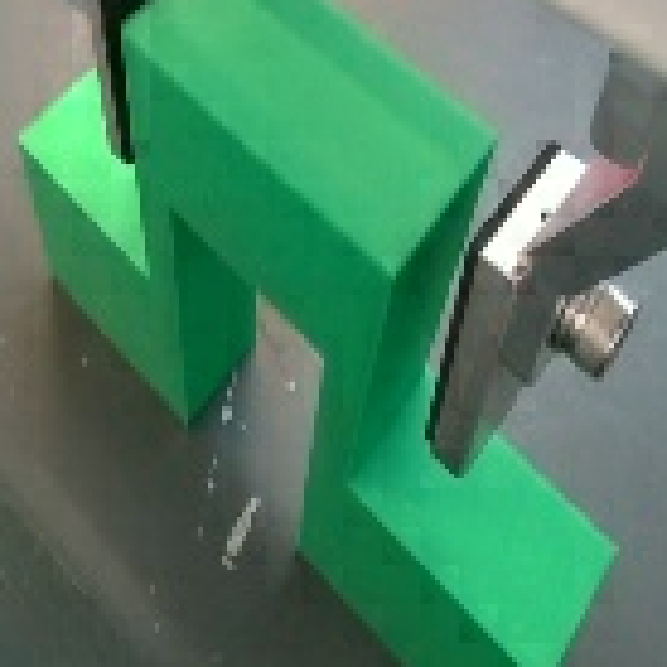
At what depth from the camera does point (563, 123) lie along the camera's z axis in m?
0.281

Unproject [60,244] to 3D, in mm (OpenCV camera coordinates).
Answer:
(-78, -19, 210)

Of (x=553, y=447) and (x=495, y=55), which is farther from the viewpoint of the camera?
(x=495, y=55)

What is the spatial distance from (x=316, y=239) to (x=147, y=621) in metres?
0.104

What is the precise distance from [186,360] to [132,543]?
0.041 m

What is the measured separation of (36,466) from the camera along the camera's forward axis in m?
0.204

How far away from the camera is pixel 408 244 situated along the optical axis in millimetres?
120

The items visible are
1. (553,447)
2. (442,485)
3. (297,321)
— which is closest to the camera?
(297,321)

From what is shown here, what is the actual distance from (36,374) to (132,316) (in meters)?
0.040

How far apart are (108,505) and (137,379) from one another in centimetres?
3.1

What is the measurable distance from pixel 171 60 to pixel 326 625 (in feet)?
0.380

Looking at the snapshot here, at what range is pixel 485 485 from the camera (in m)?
0.166

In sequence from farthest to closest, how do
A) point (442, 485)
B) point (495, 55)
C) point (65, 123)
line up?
point (495, 55) → point (65, 123) → point (442, 485)

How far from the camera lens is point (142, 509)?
20.2 centimetres

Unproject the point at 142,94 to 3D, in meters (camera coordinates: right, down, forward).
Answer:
(-0.036, -0.033, 0.140)

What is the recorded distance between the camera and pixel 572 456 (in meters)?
0.225

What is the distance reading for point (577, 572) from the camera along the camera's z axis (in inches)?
6.32

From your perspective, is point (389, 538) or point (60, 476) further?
point (60, 476)

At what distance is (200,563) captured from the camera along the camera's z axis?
19.8 cm

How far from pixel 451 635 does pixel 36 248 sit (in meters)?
0.157

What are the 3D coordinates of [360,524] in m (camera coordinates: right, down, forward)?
(0.006, 0.032, 0.168)

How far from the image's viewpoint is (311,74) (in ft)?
0.436

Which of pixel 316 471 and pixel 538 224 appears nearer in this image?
pixel 538 224
